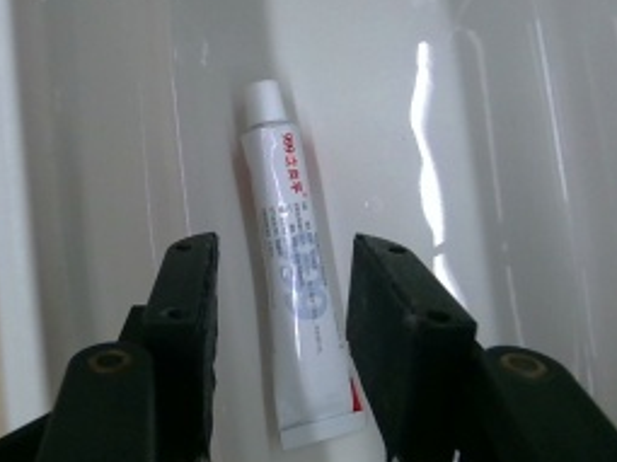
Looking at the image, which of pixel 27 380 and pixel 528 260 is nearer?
pixel 27 380

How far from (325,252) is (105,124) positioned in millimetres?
105

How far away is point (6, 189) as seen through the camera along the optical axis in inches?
8.02

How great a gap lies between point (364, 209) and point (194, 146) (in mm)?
74

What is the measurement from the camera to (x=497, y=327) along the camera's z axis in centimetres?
22.3

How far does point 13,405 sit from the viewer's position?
0.654ft

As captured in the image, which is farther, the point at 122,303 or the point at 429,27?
the point at 429,27

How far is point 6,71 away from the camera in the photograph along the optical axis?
206 mm

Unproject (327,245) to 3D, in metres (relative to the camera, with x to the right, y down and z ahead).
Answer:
(0.007, 0.006, 0.217)

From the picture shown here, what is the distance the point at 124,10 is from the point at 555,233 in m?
0.199

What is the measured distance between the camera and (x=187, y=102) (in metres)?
0.213

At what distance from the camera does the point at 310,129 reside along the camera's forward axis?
21.9cm

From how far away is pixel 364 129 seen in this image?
22.1 cm

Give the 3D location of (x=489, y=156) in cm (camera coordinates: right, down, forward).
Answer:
(7.2, -3.0, 22.6)

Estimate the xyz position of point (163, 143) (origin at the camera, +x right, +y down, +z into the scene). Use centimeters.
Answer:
(-6.0, -3.6, 21.2)

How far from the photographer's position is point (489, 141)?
22.6cm

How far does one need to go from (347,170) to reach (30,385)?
0.157m

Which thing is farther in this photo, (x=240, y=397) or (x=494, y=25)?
(x=494, y=25)

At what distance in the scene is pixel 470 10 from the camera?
0.228 meters

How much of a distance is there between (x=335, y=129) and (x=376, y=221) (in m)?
0.041
